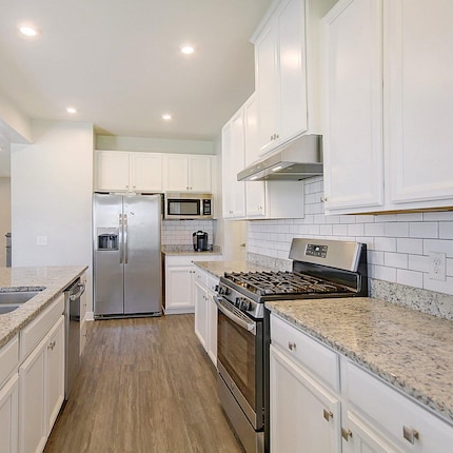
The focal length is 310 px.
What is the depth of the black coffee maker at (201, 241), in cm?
483.2
